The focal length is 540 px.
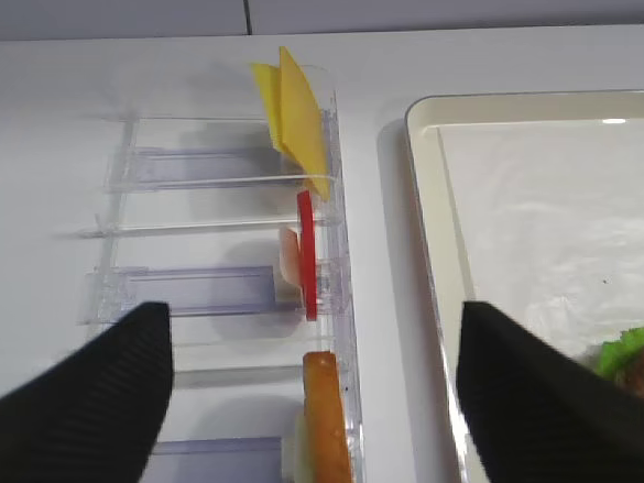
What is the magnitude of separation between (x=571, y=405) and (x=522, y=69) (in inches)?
18.71

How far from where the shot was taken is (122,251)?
0.403 m

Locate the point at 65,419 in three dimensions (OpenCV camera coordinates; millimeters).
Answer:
(-34, 24, 73)

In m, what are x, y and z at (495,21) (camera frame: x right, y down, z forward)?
(0.171, -0.216, 0.526)

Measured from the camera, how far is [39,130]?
1.503 feet

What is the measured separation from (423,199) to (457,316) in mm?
98

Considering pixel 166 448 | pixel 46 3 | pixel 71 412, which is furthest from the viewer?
pixel 46 3

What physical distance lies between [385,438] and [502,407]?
0.853 feet

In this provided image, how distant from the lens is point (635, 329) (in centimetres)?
35.1

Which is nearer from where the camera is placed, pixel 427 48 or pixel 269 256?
pixel 269 256

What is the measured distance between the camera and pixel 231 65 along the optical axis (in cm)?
49.5

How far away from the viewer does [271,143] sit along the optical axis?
0.451 metres

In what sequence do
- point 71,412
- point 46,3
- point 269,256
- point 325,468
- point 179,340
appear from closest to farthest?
point 71,412 → point 325,468 → point 179,340 → point 269,256 → point 46,3

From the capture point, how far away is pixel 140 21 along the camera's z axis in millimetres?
500

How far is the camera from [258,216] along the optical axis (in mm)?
417

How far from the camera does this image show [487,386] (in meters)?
0.105

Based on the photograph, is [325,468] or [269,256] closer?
[325,468]

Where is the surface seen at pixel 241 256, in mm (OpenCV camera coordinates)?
(-60, 11, 401)

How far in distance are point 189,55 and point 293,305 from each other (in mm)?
271

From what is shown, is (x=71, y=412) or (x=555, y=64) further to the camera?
(x=555, y=64)

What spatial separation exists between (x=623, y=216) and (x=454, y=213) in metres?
0.127

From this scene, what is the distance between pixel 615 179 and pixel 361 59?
0.239 metres

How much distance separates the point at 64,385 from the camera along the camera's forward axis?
8.2 cm
